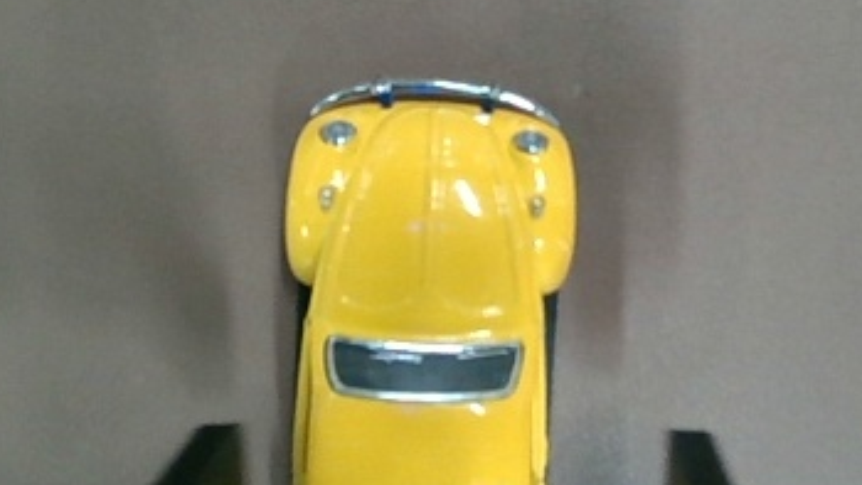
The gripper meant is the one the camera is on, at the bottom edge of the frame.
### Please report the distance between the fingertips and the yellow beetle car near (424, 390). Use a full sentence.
From the fingertips, the distance to the yellow beetle car near (424, 390) comes to 33 mm.

